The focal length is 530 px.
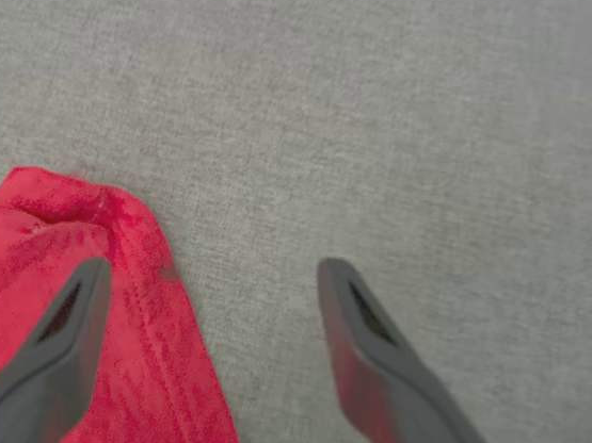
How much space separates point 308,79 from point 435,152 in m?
0.055

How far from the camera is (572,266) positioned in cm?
19.5

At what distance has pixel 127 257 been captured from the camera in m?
0.167

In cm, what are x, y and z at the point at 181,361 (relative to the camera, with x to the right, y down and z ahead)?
(-3.6, 4.5, 16.2)

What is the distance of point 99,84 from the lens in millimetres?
195

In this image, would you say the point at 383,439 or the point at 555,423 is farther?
the point at 555,423

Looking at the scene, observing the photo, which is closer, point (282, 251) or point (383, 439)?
point (383, 439)

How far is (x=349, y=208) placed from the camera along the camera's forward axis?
0.190 meters

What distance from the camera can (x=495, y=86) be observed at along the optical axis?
0.709 feet

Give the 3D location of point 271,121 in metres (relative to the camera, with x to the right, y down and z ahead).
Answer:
(-0.010, -0.037, 0.198)

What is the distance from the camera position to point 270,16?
0.707ft

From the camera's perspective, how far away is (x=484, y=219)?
19.6 cm

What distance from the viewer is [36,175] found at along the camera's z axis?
170 millimetres

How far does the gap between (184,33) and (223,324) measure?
0.118 meters

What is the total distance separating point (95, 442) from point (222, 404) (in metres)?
0.041

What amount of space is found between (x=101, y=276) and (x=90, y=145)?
0.349ft

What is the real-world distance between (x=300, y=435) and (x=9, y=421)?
0.116m

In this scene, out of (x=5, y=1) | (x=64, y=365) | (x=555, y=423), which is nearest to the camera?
(x=64, y=365)

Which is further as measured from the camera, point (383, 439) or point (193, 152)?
point (193, 152)

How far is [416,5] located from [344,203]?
9.5cm

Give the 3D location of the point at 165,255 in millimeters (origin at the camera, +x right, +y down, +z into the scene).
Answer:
(-44, 11, 171)

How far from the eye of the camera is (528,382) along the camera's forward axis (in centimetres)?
18.0

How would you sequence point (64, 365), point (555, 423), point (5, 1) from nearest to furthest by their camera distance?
point (64, 365) → point (555, 423) → point (5, 1)
